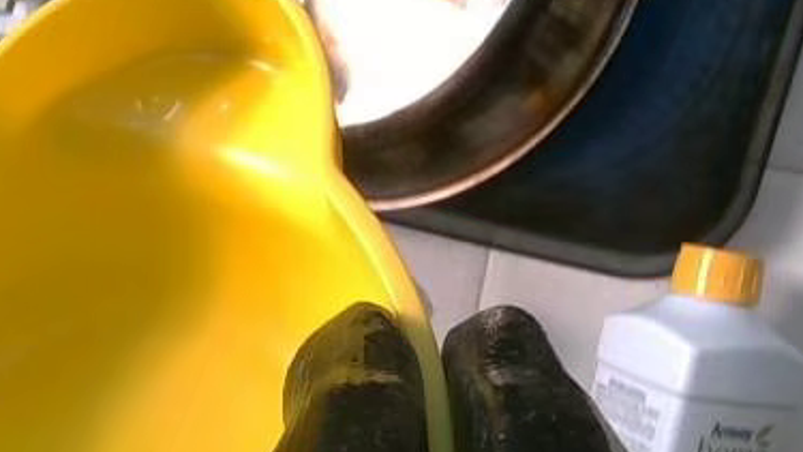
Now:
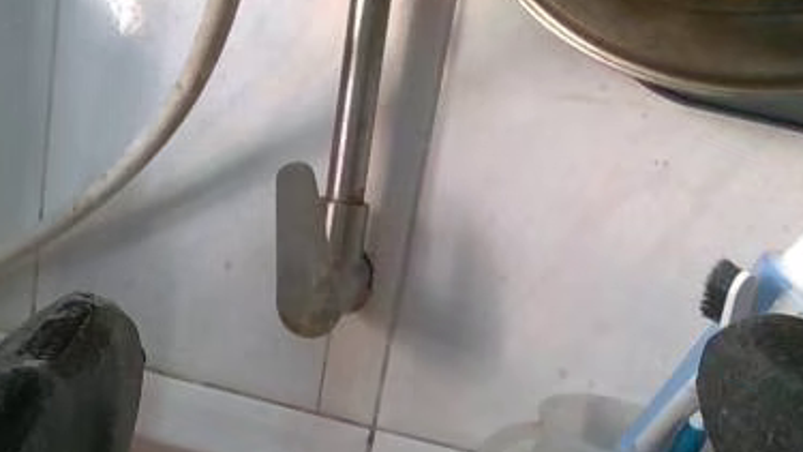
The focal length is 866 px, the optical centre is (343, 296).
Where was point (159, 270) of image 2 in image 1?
out of view
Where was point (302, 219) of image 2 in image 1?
hidden
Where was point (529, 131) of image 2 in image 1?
hidden
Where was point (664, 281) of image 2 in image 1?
hidden
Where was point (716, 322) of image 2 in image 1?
hidden
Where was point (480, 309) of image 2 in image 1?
hidden
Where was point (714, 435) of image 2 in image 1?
on the gripper
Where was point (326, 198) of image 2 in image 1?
hidden
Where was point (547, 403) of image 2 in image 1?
hidden
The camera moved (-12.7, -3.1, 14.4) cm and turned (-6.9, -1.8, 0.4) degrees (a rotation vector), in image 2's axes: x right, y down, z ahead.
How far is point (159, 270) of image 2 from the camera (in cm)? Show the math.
Same point in image 1: out of view, so can't triangulate
Depth by eye ~ 43.4 cm
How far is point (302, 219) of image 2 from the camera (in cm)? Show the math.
Same point in image 1: hidden, so can't triangulate
Depth by eye ~ 33.6 cm
